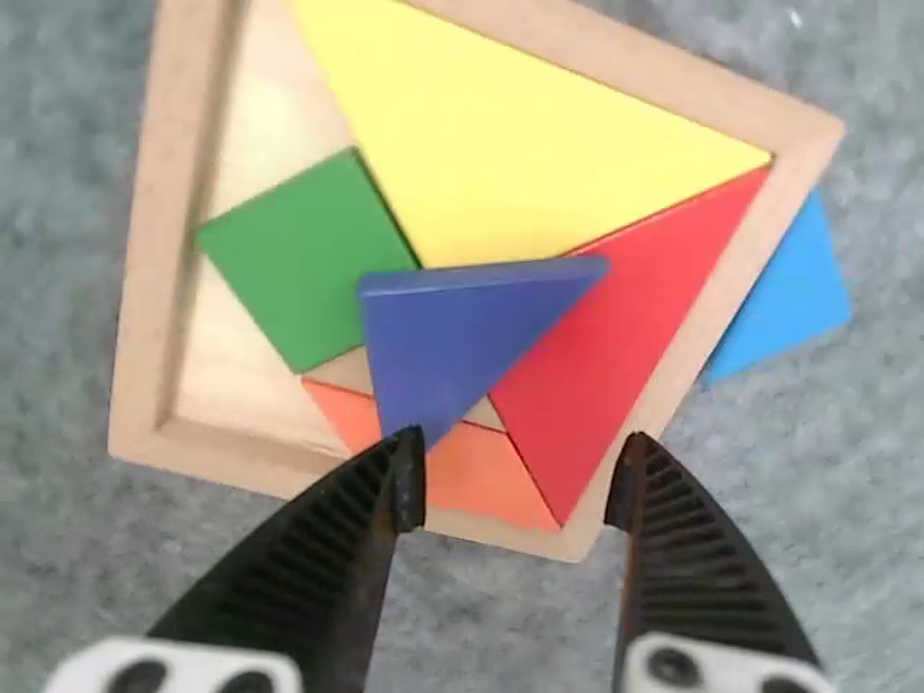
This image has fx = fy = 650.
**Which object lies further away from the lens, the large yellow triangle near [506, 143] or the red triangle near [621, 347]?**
The red triangle is the more distant one.

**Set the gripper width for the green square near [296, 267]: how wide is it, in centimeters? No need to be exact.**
I'd put it at 4 centimeters.

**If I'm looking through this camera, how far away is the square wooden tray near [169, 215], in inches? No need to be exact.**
The square wooden tray near [169, 215] sits about 5 inches away.

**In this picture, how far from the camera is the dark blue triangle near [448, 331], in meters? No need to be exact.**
Approximately 0.13 meters.

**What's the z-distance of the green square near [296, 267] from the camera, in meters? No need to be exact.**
About 0.13 meters.

